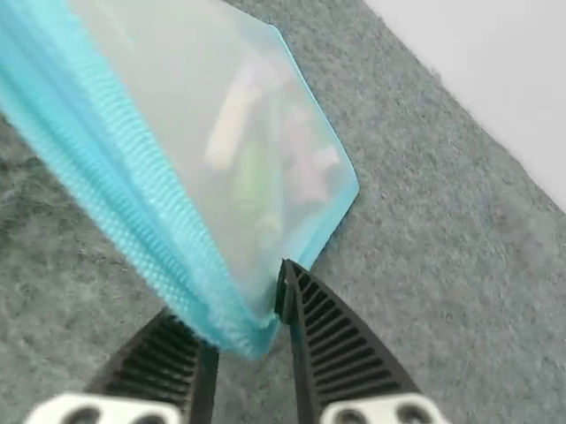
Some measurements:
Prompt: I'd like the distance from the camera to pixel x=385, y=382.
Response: Pixel x=385, y=382 sits about 8.7 centimetres away.

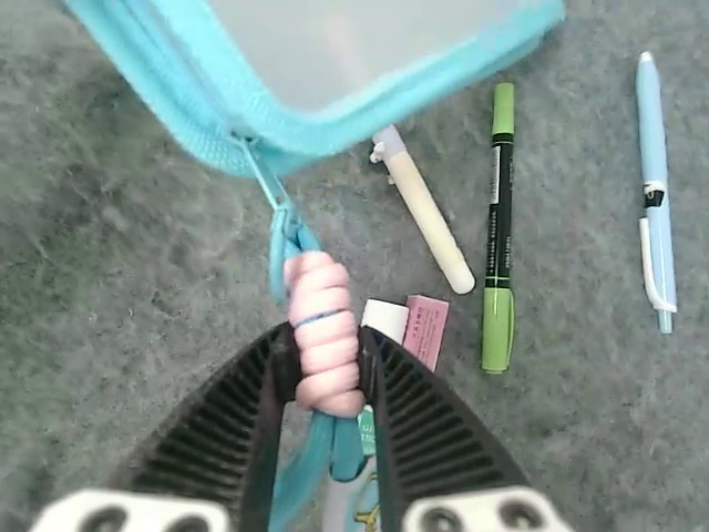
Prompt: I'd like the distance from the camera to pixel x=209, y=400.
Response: Pixel x=209, y=400 sits about 10.1 centimetres away.

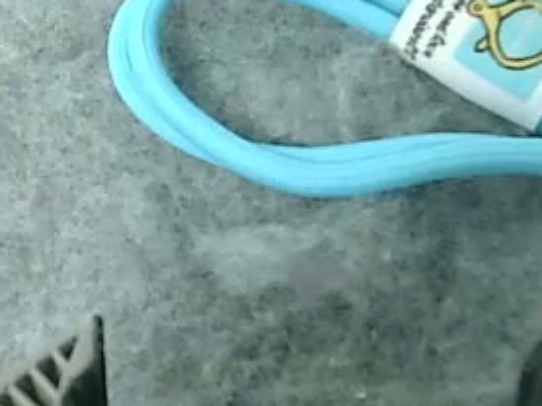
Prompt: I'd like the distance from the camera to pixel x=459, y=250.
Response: Pixel x=459, y=250 sits about 16.1 centimetres away.

